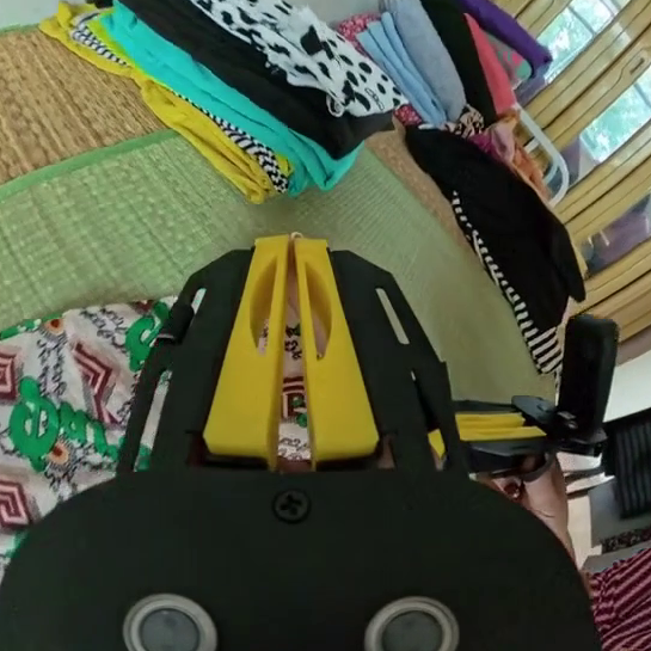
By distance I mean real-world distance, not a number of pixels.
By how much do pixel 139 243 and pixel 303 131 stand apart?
0.185 meters

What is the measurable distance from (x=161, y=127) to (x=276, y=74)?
6.19 inches

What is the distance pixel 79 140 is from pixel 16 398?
25.3 centimetres

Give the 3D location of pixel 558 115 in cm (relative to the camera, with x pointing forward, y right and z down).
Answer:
(96.3, 94.7, -75.1)

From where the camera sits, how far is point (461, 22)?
23.52 inches

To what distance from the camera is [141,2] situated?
8.43 inches

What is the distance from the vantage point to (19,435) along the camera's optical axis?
155 mm

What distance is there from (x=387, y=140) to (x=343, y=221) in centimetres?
33.9

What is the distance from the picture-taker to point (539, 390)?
1.915ft

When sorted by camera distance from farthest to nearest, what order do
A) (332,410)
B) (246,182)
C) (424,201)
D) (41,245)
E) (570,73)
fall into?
1. (570,73)
2. (424,201)
3. (246,182)
4. (41,245)
5. (332,410)

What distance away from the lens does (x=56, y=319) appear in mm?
189

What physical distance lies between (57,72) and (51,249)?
25.4 cm

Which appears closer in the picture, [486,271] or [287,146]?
[287,146]

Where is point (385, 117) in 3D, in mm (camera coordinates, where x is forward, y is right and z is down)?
(398, 89, -279)

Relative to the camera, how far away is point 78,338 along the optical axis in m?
0.198

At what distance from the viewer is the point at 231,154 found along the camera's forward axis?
315mm

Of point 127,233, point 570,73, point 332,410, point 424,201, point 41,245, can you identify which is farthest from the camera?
point 570,73

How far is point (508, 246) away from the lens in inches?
26.16

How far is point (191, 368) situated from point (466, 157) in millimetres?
786

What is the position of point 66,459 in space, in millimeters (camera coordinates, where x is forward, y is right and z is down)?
(171, -162, 96)

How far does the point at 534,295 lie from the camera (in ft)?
2.186

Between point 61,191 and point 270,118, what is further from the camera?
point 270,118

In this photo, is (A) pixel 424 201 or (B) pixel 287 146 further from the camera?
(A) pixel 424 201
